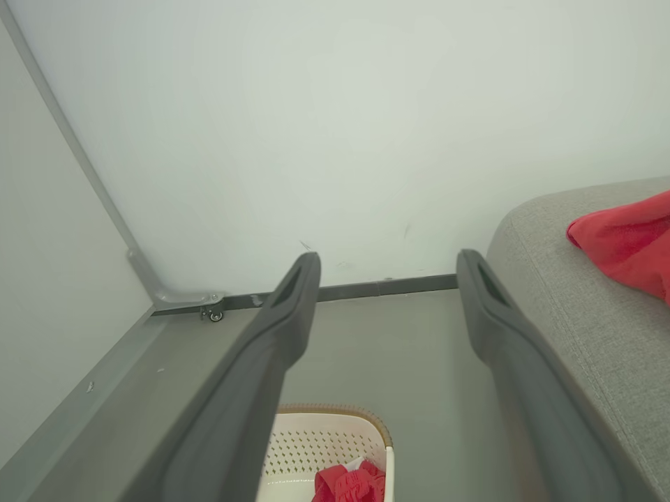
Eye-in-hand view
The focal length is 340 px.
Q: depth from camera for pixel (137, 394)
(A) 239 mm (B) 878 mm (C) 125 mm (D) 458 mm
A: B
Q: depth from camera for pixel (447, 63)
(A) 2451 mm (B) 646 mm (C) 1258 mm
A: B
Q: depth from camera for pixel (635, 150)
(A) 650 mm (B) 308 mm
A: A
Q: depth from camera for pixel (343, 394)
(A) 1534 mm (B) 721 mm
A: B
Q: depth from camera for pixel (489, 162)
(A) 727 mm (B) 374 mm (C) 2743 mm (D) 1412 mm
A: A
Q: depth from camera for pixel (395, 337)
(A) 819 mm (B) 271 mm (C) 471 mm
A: A
